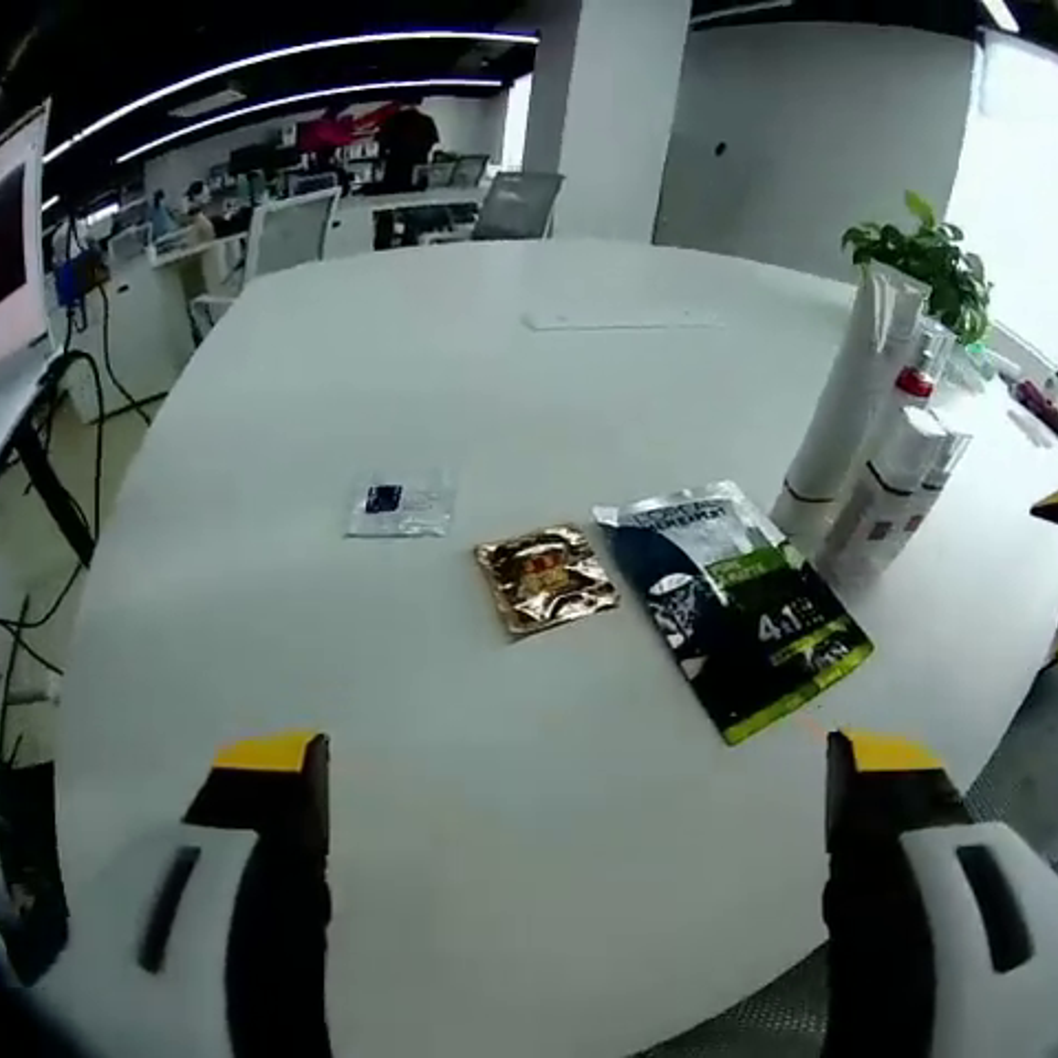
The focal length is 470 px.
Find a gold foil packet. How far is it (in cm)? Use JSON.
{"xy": [549, 578], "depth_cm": 24.9}
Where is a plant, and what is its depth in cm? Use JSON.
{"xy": [931, 254], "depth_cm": 62.8}
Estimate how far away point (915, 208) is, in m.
0.652
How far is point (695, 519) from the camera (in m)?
0.292
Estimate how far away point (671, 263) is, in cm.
88.9
